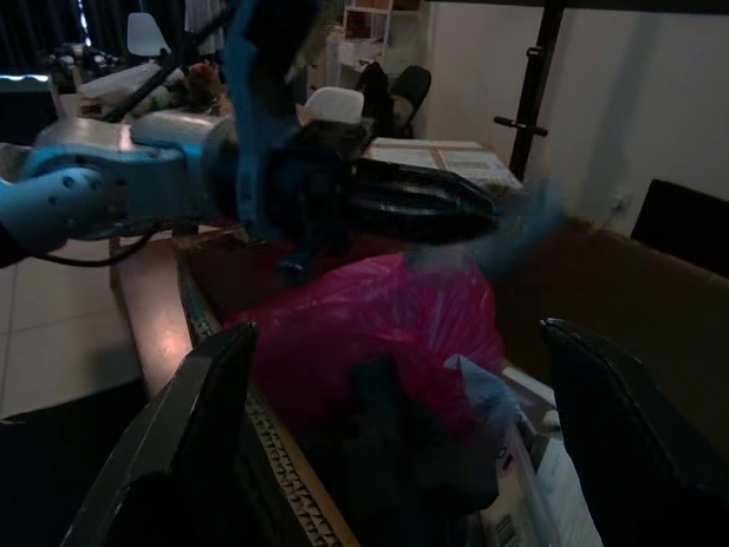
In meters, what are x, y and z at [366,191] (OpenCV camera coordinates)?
(0.001, -0.037, 0.213)

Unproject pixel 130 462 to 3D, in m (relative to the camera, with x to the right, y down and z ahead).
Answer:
(-0.033, 0.026, 0.066)

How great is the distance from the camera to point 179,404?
76 mm

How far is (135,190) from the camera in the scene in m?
0.24

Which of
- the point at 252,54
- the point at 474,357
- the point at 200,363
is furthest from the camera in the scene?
the point at 474,357

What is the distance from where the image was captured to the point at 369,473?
0.628 ft

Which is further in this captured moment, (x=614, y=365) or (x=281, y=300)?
(x=281, y=300)

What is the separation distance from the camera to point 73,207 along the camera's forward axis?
231 millimetres

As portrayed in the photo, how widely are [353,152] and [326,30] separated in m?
0.06

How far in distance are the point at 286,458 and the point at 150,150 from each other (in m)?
0.17

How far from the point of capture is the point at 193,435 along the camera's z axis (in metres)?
0.07

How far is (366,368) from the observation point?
241 mm

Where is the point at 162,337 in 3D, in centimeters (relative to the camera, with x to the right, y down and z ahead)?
(-21.3, 6.7, 50.3)

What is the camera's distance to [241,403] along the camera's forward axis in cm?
9.6

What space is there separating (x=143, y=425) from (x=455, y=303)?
23.9cm

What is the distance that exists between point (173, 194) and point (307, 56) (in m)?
0.10

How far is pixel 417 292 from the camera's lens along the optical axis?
0.28m

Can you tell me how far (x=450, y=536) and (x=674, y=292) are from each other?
228mm

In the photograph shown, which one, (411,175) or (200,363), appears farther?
(411,175)

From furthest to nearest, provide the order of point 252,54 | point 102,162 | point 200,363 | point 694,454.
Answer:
point 102,162 → point 252,54 → point 200,363 → point 694,454

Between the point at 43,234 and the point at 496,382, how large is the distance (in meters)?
0.26

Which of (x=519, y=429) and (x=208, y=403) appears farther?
(x=519, y=429)

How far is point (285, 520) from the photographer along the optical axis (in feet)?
0.54
